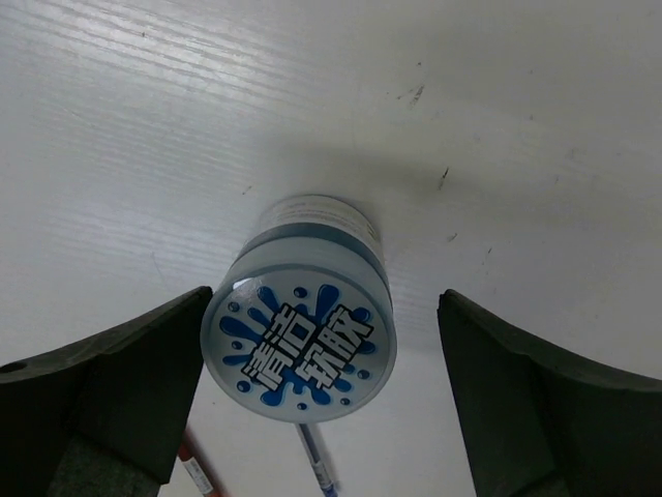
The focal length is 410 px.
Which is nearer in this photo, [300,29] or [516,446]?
[516,446]

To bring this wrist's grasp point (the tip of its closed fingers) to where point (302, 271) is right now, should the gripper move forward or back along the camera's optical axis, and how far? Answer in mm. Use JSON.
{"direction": "back", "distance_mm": 30}

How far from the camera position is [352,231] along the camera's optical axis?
0.151 metres

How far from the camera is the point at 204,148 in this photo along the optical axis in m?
0.173

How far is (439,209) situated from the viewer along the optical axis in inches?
7.20

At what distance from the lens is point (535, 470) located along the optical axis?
7.5 centimetres

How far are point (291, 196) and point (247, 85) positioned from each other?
4.9 cm

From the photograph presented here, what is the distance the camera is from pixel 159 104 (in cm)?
16.6

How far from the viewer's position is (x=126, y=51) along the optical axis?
15.9 centimetres

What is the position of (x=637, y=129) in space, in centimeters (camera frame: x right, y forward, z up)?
(12.5, 16.8, 4.9)

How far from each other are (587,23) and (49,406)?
200 millimetres

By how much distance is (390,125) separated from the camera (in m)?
0.169

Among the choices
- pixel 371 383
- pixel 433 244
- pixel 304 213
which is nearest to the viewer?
pixel 371 383

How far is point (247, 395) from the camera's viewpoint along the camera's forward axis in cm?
13.7

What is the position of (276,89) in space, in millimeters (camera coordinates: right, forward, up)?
(-26, 164, 63)

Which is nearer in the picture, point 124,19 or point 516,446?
point 516,446

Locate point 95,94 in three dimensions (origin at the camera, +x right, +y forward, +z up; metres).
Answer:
(-0.100, 0.165, 0.062)

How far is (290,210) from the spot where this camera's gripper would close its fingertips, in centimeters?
3.8

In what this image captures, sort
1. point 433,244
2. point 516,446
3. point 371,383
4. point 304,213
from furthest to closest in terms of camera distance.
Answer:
point 433,244
point 304,213
point 371,383
point 516,446

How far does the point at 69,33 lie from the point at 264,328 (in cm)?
13.9

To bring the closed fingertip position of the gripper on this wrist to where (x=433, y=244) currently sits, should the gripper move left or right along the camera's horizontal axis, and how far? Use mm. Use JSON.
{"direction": "right", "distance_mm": 50}

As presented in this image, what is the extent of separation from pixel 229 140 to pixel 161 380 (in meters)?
0.103

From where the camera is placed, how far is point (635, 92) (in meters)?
0.163

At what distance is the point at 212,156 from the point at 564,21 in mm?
150

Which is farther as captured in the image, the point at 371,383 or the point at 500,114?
the point at 500,114

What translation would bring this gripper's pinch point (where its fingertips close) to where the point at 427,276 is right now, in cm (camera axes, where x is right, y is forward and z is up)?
(4.8, 4.7, 0.4)
